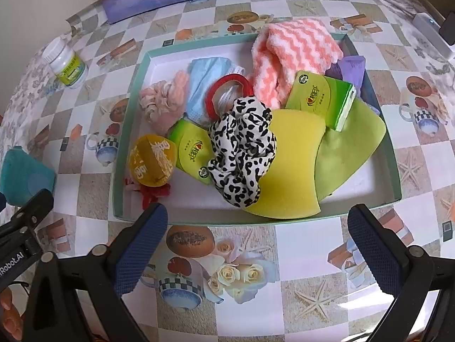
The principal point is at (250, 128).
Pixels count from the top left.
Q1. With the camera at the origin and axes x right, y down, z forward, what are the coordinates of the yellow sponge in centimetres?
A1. 2.7, 1.7, 18.3

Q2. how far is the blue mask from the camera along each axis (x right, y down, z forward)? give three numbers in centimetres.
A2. -5.8, -6.7, 24.3

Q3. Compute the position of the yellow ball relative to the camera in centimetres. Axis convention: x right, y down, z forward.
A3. -9.9, 1.9, 18.9

